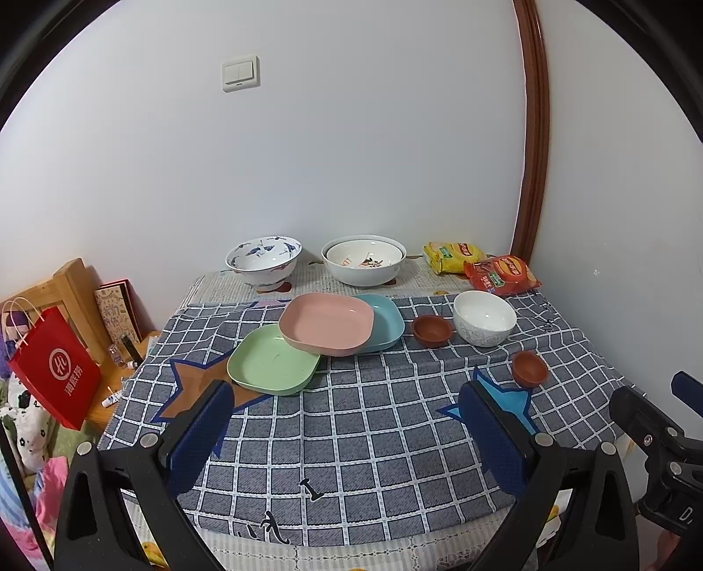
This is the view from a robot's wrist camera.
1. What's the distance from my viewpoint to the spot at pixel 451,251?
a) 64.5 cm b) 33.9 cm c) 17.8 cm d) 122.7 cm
a
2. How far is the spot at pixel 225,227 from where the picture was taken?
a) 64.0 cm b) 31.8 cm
a
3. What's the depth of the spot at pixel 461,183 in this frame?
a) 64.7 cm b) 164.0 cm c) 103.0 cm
a
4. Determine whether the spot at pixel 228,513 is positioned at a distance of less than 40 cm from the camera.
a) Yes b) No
a
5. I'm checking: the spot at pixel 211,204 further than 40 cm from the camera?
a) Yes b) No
a
